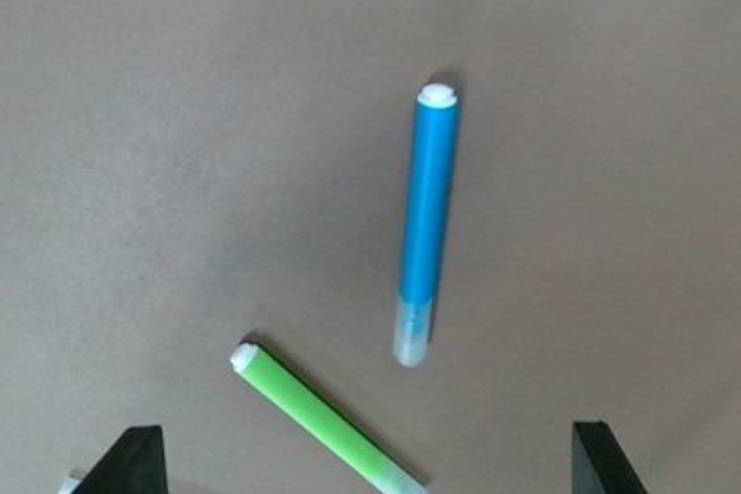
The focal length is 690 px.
### Tell the distance of the fingers tips to the blue marker at (436, 111).
~13.2 centimetres

